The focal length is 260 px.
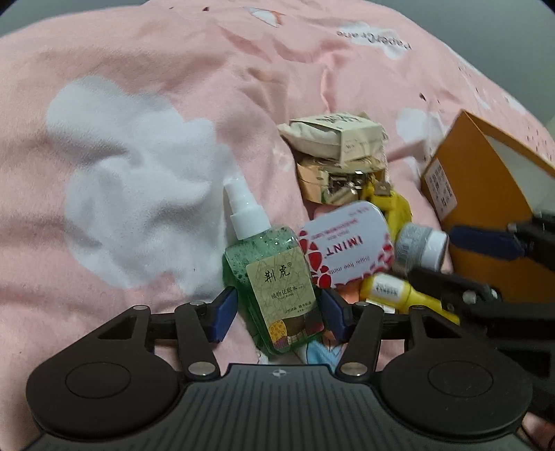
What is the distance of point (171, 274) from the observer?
0.354 ft

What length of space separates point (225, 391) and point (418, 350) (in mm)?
54

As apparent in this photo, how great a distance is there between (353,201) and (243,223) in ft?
0.279

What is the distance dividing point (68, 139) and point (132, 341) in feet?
0.282

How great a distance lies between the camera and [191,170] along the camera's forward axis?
0.128m

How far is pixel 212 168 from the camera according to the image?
137 mm

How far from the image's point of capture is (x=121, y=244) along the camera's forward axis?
94 mm

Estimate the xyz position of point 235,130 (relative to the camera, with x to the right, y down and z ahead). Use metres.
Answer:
(-0.027, -0.064, 0.152)

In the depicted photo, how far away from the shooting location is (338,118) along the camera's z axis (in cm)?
21.7

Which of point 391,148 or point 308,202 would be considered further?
point 391,148

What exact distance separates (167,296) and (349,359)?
0.254 ft

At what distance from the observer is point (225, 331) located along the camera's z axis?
4.25 inches

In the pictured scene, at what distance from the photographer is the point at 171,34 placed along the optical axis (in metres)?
0.143

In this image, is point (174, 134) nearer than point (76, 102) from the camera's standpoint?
No

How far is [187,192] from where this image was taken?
12.4cm

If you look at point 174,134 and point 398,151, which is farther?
point 398,151

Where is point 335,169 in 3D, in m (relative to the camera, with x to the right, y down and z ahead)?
(0.043, -0.048, 0.195)

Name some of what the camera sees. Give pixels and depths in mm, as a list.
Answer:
- green spray bottle [273,277]: 145 mm
